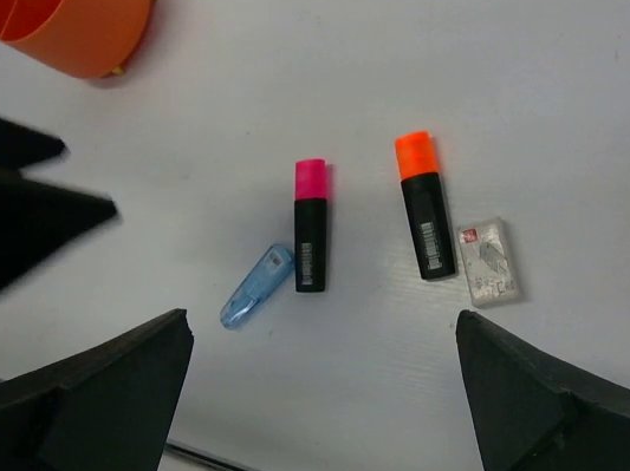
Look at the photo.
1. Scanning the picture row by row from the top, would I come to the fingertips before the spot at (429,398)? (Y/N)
Y.
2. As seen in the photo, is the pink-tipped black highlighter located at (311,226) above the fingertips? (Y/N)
Y.
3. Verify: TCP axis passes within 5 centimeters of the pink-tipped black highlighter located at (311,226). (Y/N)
N
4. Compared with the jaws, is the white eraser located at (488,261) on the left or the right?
For the white eraser located at (488,261), it's right.
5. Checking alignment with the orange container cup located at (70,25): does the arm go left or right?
left
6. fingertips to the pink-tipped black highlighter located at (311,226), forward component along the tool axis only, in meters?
0.171 meters.
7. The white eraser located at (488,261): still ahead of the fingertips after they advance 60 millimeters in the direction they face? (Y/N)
Y
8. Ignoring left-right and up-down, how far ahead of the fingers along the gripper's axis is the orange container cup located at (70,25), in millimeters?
About 355 millimeters along the axis.
